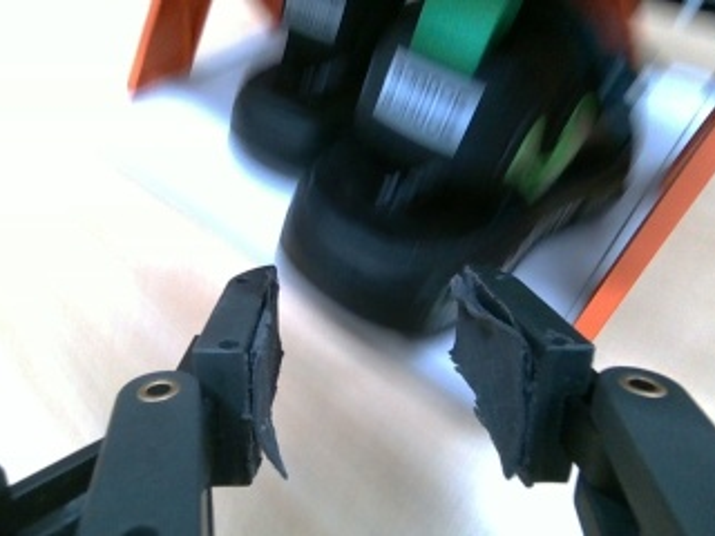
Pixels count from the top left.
Q1. Which has the larger depth value, the spot at pixel (405, 45) or the spot at pixel (191, 257)?
a) the spot at pixel (191, 257) b) the spot at pixel (405, 45)
A1. a

Q2. Which has the larger depth value, the spot at pixel (579, 452) or the spot at pixel (573, 260)?
a) the spot at pixel (573, 260) b) the spot at pixel (579, 452)
A2. a

Q3. Which has the larger depth value, the spot at pixel (664, 103) or the spot at pixel (423, 385)?
a) the spot at pixel (423, 385) b) the spot at pixel (664, 103)
A3. b

Q4. What's the length of the vector from the spot at pixel (579, 452) to the spot at pixel (664, 103)?
a) 458 mm b) 274 mm
A4. b

Q5. Camera-to-spot at pixel (161, 284) range?
a) 87 mm b) 184 mm c) 393 mm
A5. b

